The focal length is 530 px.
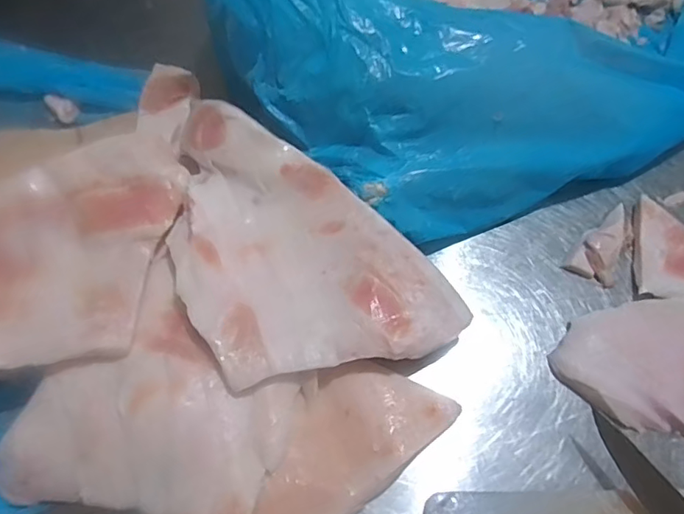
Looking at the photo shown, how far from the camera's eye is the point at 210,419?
1.587ft

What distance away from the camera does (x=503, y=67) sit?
574 millimetres

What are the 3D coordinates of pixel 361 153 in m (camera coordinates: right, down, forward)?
(0.022, -0.112, 0.580)

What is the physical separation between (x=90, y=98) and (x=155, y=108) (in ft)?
0.42

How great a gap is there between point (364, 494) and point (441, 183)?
329 mm

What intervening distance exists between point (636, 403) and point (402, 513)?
0.26 meters

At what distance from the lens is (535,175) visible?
2.012 ft

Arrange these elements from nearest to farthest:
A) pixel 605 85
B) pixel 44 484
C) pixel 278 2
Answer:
pixel 44 484 → pixel 278 2 → pixel 605 85

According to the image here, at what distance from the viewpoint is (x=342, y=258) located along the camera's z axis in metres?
0.55

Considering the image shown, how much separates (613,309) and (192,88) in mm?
560

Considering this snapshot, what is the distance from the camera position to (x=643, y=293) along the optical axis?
58.0 cm

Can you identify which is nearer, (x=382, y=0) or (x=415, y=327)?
(x=415, y=327)

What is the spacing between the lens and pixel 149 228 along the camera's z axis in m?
0.56

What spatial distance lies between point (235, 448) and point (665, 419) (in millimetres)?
427

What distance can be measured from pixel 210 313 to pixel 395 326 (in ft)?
0.59

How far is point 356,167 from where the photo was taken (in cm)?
58.2

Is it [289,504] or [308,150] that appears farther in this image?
[308,150]

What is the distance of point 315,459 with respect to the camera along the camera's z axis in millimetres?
490

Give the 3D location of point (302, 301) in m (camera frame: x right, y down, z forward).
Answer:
(-0.040, 0.046, 0.534)

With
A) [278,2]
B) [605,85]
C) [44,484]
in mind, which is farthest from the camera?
[605,85]

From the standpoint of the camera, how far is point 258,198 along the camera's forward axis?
23.07 inches

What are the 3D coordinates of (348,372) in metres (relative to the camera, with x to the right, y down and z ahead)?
(0.007, 0.121, 0.546)
